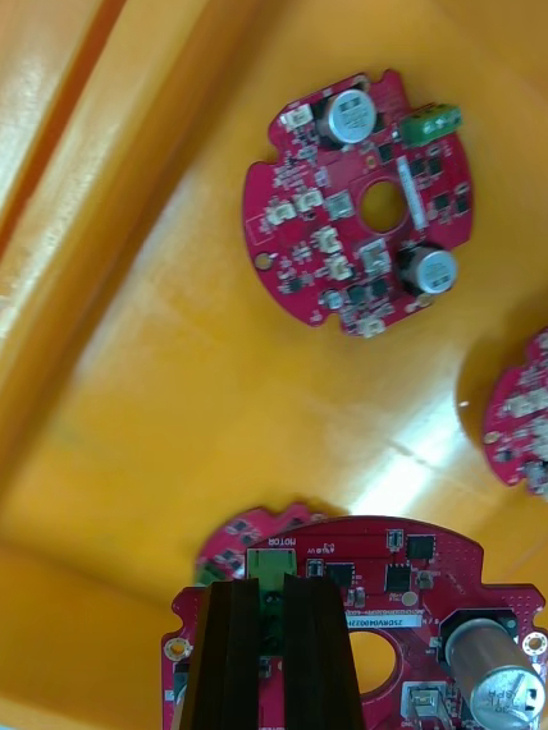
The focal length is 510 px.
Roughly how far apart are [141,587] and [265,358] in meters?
0.151

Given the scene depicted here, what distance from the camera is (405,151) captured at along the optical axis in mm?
183

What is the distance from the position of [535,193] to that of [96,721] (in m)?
0.290

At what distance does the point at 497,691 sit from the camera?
0.345ft

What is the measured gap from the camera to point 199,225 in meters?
0.193

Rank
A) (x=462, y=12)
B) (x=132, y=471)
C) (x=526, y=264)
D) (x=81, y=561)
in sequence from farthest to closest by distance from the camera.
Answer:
(x=81, y=561)
(x=132, y=471)
(x=526, y=264)
(x=462, y=12)

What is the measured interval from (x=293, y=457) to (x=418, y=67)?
16.9 cm

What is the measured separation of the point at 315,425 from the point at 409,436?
46mm

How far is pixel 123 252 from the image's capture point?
0.641ft

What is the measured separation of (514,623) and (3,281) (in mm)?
155

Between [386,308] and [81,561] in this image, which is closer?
[386,308]

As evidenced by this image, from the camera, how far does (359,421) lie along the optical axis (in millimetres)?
235

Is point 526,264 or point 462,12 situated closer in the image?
point 462,12

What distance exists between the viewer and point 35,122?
119 millimetres

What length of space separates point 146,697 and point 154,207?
8.87 inches

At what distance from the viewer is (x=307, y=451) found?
0.240m

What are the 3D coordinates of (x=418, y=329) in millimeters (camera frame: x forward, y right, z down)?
(217, 62, -15)

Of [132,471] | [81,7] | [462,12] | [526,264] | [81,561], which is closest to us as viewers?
[81,7]

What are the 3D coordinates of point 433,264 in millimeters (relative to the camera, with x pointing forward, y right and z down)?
(183, 58, -37)

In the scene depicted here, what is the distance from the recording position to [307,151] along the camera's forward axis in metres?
0.174

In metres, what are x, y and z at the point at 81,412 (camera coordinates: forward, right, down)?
(0.224, -0.086, 0.021)

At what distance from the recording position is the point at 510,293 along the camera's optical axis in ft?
0.703

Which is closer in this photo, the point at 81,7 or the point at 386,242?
the point at 81,7
